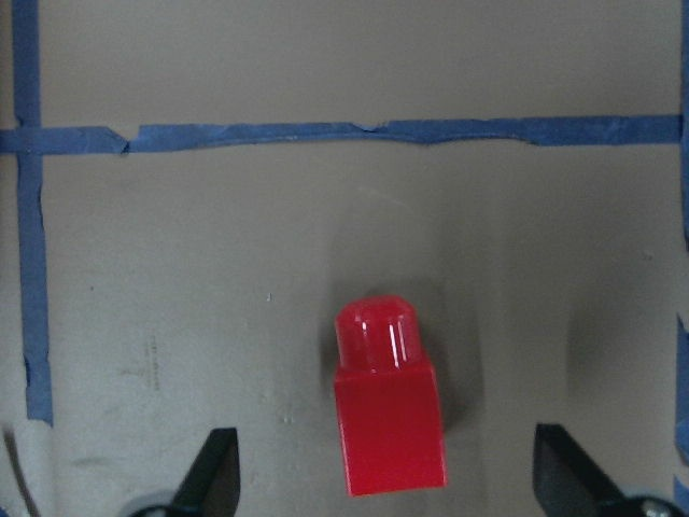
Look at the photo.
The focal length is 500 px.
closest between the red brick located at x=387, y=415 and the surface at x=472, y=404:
the red brick located at x=387, y=415
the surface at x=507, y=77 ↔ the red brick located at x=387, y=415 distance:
0.121m
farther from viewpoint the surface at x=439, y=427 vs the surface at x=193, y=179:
the surface at x=193, y=179
